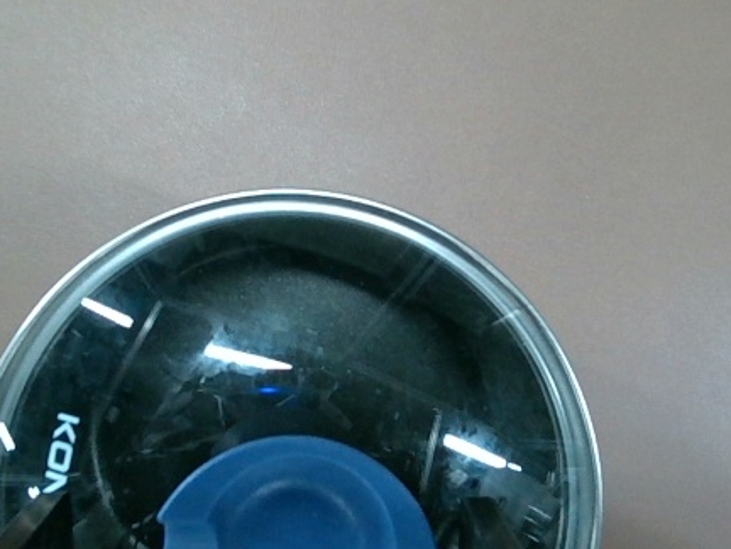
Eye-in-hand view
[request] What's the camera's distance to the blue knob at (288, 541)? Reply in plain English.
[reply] It's 138 millimetres away.
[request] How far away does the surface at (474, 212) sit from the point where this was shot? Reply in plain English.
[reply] Estimated at 271 millimetres.
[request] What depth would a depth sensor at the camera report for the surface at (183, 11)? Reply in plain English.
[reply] Maybe 255 millimetres.
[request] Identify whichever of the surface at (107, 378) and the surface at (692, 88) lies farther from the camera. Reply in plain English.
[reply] That's the surface at (692, 88).
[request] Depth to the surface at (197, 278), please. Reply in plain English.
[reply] Somewhere near 184 millimetres.
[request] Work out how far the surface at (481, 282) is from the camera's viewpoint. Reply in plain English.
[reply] Looks like 184 millimetres.
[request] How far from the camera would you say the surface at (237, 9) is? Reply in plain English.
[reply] 258 millimetres.
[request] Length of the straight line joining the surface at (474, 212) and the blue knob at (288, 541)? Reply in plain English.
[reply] Straight line: 167 millimetres.
